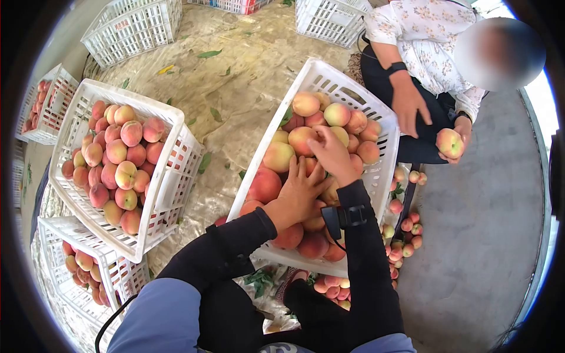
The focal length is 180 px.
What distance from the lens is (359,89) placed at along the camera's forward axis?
45.0cm

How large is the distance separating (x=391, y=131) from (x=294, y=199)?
39.7 centimetres

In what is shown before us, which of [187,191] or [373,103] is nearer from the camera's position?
[373,103]

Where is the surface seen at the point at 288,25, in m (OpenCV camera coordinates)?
(0.002, -0.821, 0.740)

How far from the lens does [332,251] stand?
43.8cm

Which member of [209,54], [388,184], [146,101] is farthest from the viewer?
[209,54]

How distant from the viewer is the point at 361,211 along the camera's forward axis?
12.07 inches

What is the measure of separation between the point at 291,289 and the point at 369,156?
52.3cm

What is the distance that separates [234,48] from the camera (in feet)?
2.171

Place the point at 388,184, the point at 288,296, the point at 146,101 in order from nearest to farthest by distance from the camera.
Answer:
the point at 146,101, the point at 388,184, the point at 288,296

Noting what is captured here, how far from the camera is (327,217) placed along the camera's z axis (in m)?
0.340

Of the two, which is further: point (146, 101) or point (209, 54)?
point (209, 54)

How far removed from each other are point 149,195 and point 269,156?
0.279 m

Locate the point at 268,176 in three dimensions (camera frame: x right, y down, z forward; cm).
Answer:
(-4.3, 0.3, 39.6)

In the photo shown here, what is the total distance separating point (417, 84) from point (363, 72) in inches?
8.94

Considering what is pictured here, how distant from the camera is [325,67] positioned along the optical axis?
0.425 m

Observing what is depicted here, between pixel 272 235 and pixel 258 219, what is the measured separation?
1.53 inches

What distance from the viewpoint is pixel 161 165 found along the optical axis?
0.288 meters

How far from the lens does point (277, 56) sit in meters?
0.712

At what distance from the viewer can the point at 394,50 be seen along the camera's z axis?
0.328 m

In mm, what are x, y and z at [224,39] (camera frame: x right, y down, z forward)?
(-305, -649, 649)

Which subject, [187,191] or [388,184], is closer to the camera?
[388,184]

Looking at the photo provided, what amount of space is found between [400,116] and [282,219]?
38.4 centimetres
